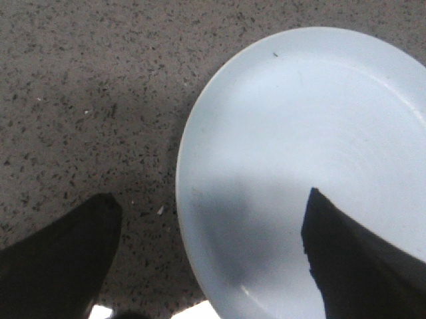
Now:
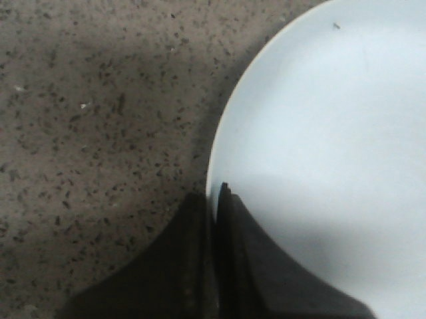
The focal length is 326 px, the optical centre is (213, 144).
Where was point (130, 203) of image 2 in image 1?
[120, 183]
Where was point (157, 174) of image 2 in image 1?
[140, 162]
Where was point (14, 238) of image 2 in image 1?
[33, 208]
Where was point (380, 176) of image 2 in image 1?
[313, 166]
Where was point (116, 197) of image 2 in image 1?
[109, 179]
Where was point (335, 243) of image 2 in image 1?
[278, 216]
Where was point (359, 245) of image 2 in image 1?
[297, 218]
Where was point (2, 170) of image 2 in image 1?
[26, 158]
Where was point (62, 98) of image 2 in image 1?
[71, 106]
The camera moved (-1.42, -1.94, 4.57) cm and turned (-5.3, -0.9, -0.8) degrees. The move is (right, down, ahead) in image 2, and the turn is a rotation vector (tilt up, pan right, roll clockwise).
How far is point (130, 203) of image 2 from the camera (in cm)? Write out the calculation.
Match in image 1: (120, 183)
Lens distortion: small
With the camera's turn undone = (120, 183) rotated by (5.3, 0.9, 0.8) degrees = (126, 151)
Shift in y = 151 - 203 = -52 px
Pixels from centre = 151 - 144 = 7 px
Depth = (focal length * move down - pixels from centre * move ahead) / shift = (326 * (-1.94) - 7 * 4.57) / (-52) = (-632.44 - 31.99) / (-52) = -664.43 / (-52) = 12.8 cm
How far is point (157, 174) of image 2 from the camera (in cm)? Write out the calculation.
Match in image 1: (140, 162)
Lens distortion: small
With the camera's turn undone = (140, 162) rotated by (5.3, 0.9, 0.8) degrees = (145, 131)
Shift in y = 131 - 174 = -43 px
Pixels from centre = 131 - 144 = -13 px
Depth = (focal length * move down - pixels from centre * move ahead) / shift = (326 * (-1.94) - (-13) * 4.57) / (-43) = (-632.44 - (-59.41)) / (-43) = -573.03 / (-43) = 13.3 cm
